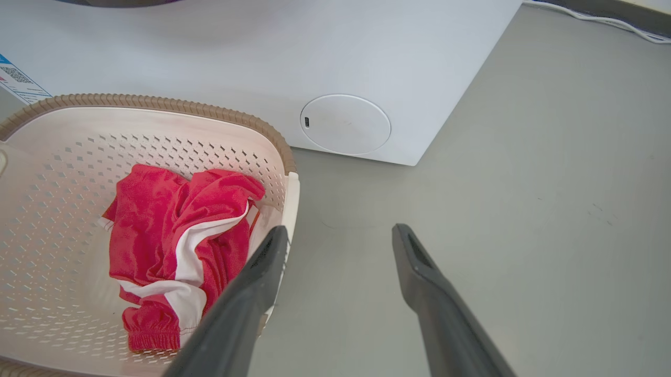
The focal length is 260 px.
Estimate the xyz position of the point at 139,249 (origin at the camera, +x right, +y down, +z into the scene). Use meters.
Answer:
(-0.220, 0.069, 0.281)

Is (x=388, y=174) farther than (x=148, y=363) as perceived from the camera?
Yes

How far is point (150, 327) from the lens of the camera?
0.733 ft

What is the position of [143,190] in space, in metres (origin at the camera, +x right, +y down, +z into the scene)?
(-0.246, 0.003, 0.322)

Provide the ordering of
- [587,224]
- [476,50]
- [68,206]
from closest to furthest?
[476,50] → [68,206] → [587,224]

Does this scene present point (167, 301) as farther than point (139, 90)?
No

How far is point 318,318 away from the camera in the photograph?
311mm

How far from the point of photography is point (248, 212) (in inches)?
10.61

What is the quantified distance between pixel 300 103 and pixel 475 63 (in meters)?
0.17

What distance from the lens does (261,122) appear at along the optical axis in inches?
9.74

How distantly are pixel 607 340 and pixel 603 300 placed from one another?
5.1cm

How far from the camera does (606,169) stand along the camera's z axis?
428mm

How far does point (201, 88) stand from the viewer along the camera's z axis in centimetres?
28.5

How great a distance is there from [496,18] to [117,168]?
42.0 centimetres

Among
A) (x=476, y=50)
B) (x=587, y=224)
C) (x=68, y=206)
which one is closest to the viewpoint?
(x=476, y=50)

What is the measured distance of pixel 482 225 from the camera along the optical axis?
14.57 inches

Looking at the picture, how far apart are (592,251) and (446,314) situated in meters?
0.47

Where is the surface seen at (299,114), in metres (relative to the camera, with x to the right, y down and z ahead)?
(-0.042, -0.088, 0.305)

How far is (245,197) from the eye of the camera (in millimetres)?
260

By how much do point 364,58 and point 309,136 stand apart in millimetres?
143

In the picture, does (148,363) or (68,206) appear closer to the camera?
(148,363)

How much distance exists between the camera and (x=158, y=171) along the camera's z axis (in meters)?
0.31

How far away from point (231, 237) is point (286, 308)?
0.12 m
